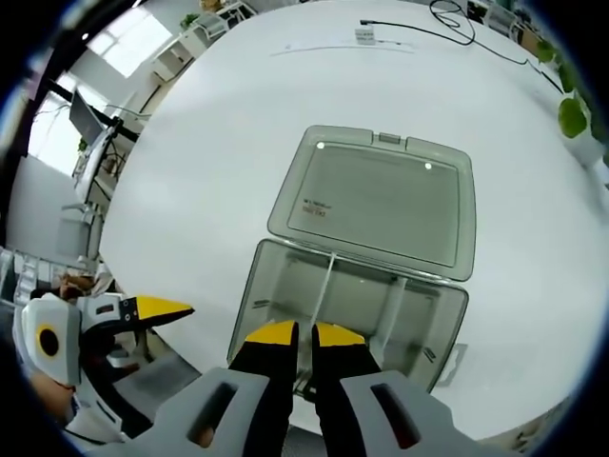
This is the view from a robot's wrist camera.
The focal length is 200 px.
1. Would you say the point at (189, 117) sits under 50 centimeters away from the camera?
yes
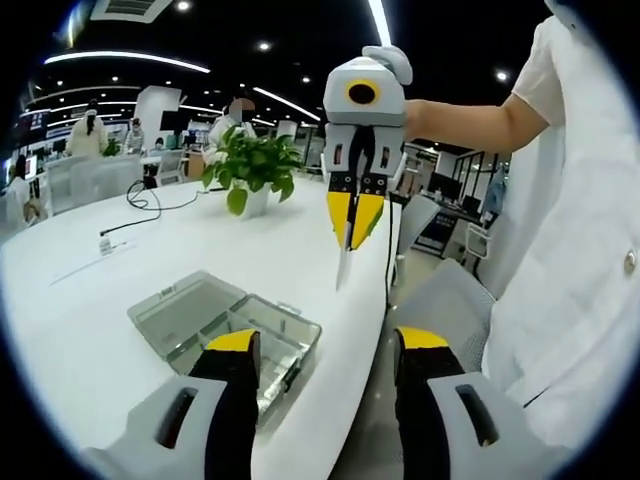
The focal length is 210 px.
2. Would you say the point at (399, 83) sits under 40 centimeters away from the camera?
yes
